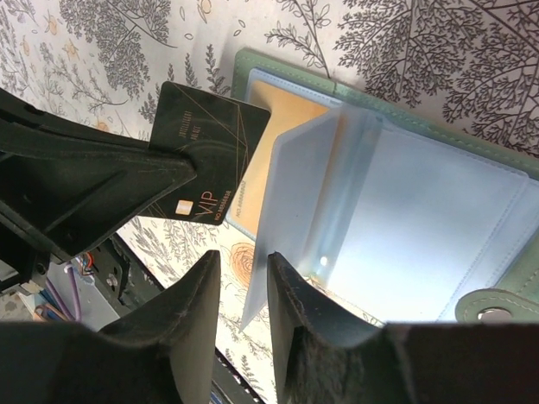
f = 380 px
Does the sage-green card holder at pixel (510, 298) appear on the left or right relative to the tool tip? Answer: Right.
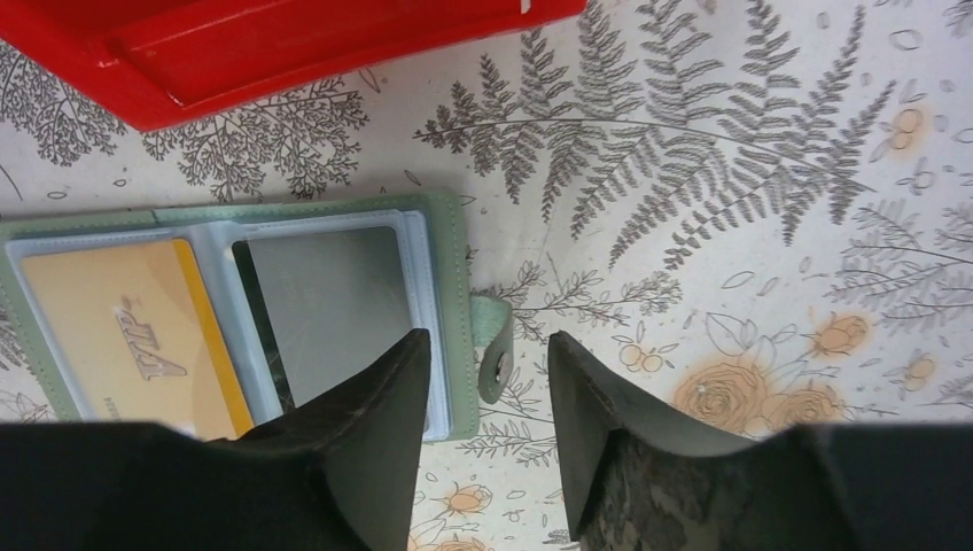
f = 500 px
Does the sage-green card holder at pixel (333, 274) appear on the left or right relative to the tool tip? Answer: Left.
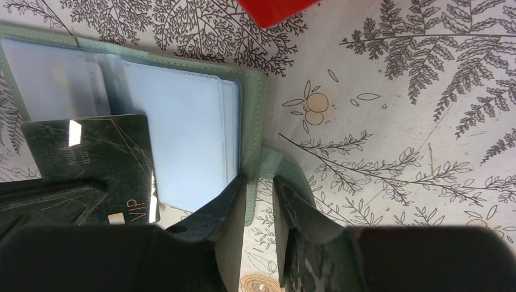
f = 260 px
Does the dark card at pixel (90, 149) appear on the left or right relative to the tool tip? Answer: Left.
